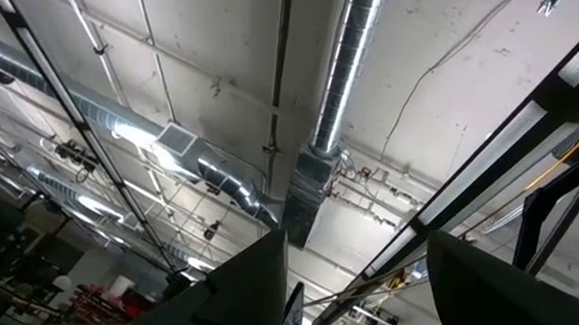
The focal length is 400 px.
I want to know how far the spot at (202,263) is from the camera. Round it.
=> I'd estimate 6.2 metres.
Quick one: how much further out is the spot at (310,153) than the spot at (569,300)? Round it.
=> By about 2.9 metres.
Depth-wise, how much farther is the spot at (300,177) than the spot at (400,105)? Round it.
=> By about 0.7 metres.
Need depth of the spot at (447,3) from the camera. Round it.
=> I'd estimate 1.9 metres.
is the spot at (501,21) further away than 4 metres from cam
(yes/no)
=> no
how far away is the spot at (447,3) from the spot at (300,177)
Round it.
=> Best guess: 1.8 metres.
